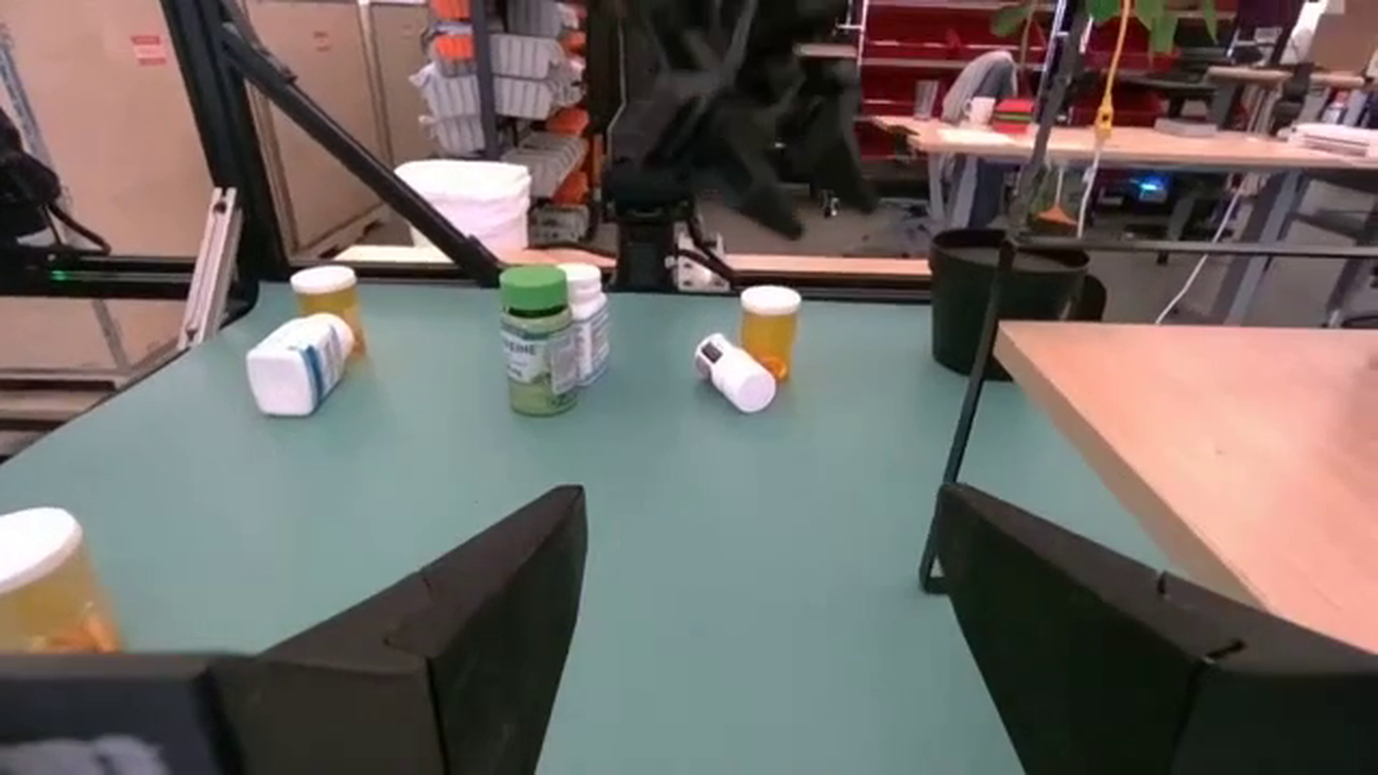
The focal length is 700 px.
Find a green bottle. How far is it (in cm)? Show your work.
Position in the image: (539, 321)
Opposite edges: (531, 268), (547, 413)
Apparent size = √((547 − 531)² + (413 − 268)²) = 146 px
Physical size ≈ 9.8 cm
Distance = focal length × physical size ÷ apparent size = 700 × 9.8 ÷ 146 = 47.0 cm
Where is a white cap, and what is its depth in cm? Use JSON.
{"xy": [39, 530], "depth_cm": 26.7}
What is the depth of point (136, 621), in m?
0.314
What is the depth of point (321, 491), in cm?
40.0
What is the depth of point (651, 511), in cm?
39.7
